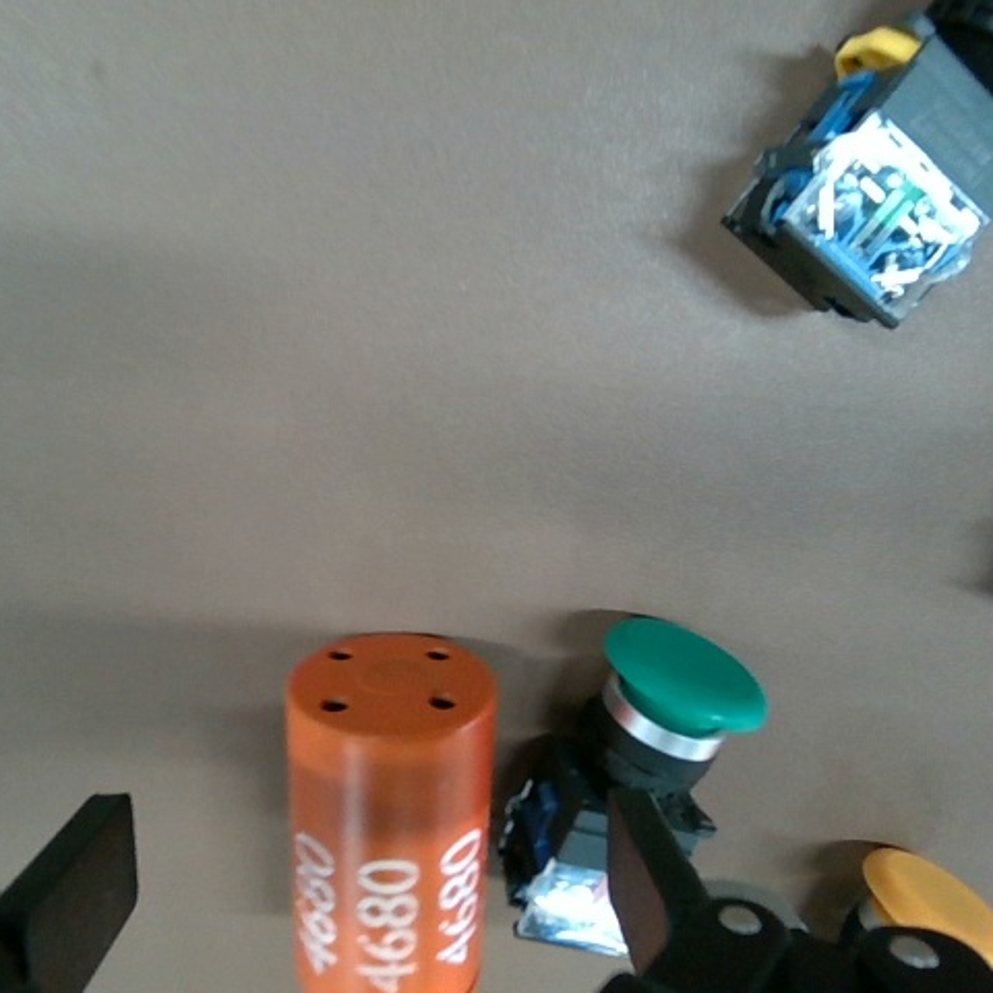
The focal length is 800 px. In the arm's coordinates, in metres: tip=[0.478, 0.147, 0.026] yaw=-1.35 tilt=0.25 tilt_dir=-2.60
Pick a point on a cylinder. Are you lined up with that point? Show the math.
Cylinder: at (389, 820)
Spot straight below the gripper: (376, 808)
Offset right in the picture ≈ 0.003 m
Offset up in the picture ≈ -0.001 m
Picture right, in the arm's axes = (cos(yaw), sin(yaw)) = (cos(-1.35), sin(-1.35)) = (0.219, -0.976)
Picture up, in the arm's axes = (-sin(yaw), cos(yaw)) = (0.976, 0.219)
Move = offset right · picture right + offset up · picture up = 0.003 · (0.219, -0.976) + (-0.001) · (0.976, 0.219) = (0.000, -0.003) m
Target = tip + move = (0.478, 0.147) + (0.000, -0.003) = (0.478, 0.144) m
Distance to move = √(0.000² + (-0.003)²) = 0.003 m
Lined up (within 0.02 m)? 0.003 < 0.02, so yes
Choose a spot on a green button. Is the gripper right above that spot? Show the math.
Green button: at (679, 704)
Spot straight below the gripper: (376, 808)
Offset right in the picture ≈ 0.066 m
Offset up in the picture ≈ 0.015 m
Picture right, in the arm's axes = (cos(yaw), sin(yaw)) = (cos(-1.35), sin(-1.35)) = (0.219, -0.976)
Picture up, in the arm's axes = (-sin(yaw), cos(yaw)) = (0.976, 0.219)
Move = offset right · picture right + offset up · picture up = 0.066 · (0.219, -0.976) + 0.015 · (0.976, 0.219) = (0.029, -0.061) m
Target = tip + move = (0.478, 0.147) + (0.029, -0.061) = (0.507, 0.086) m
Distance to move = √(0.029² + (-0.061)²) = 0.068 m
Lined up (within 0.02 m)? 0.068 ≥ 0.02, so no
